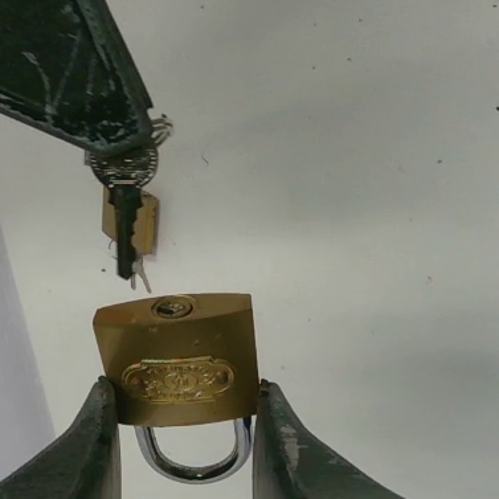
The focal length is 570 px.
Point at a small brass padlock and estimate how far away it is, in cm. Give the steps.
Location: (178, 352)
Edge pixels: (118, 395), (259, 382)
Apparent size = √((259 − 118)² + (395 − 382)²) = 142 px
Physical size ≈ 3.3 cm
Depth = focal length × physical size / apparent size = 570 × 3.3 / 142 = 13.2 cm
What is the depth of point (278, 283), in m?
0.414
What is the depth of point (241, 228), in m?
0.426
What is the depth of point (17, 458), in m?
0.772
